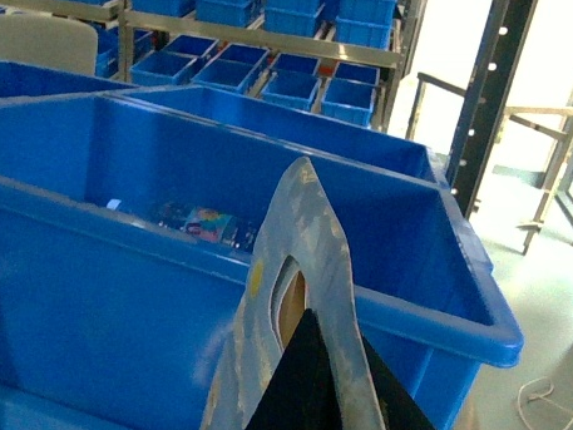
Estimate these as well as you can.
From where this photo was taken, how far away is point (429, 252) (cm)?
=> 50.2 cm
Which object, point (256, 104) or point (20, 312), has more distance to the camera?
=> Point (256, 104)
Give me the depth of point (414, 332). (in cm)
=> 27.2 cm
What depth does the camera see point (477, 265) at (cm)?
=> 37.7 cm
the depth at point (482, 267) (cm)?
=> 37.3 cm
